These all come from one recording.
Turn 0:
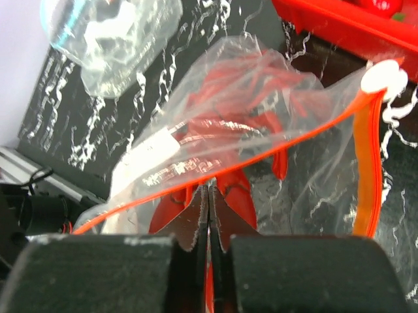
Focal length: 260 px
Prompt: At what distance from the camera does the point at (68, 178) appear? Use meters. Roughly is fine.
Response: 0.45 m

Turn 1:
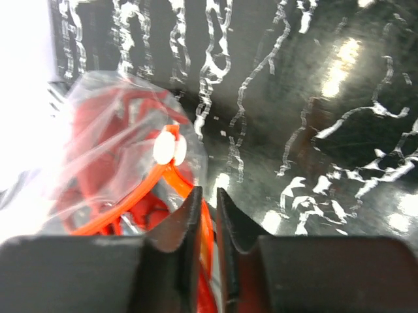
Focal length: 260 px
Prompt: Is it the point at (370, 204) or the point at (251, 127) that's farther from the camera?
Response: The point at (251, 127)

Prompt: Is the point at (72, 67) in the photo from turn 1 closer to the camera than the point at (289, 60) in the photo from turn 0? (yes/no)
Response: No

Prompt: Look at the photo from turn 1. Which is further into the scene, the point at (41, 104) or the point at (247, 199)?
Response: The point at (41, 104)

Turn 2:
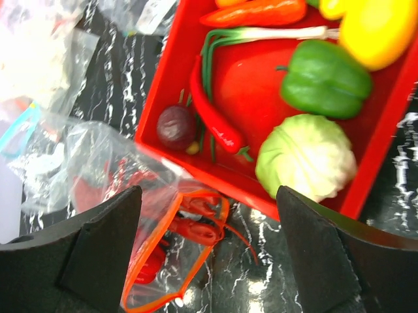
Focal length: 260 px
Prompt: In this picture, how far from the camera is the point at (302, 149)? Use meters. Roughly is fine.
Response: 0.24 m

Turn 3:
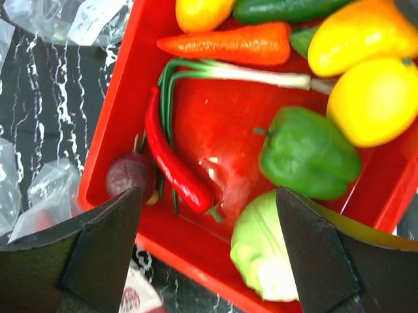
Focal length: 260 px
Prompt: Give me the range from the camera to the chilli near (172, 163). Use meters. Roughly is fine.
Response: 0.29 m

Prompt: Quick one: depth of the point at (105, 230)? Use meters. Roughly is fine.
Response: 0.10 m

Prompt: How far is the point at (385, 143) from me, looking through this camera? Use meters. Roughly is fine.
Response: 0.24 m

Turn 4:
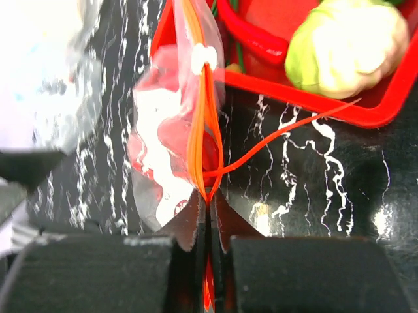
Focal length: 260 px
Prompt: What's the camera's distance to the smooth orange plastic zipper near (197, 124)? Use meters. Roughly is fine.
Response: 0.13 m

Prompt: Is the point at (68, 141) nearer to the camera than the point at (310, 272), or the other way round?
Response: The point at (310, 272)

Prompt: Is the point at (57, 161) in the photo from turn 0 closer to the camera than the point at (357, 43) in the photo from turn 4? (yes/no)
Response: No

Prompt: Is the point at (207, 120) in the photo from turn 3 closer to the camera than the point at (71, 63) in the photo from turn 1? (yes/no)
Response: Yes

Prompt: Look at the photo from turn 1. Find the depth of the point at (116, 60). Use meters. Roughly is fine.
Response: 0.32 m

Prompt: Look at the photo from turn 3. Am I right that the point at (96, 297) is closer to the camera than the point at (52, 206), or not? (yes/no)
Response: Yes

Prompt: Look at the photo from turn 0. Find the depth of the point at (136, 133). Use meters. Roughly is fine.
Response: 0.39 m

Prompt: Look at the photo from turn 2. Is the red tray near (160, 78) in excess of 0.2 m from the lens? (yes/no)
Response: Yes

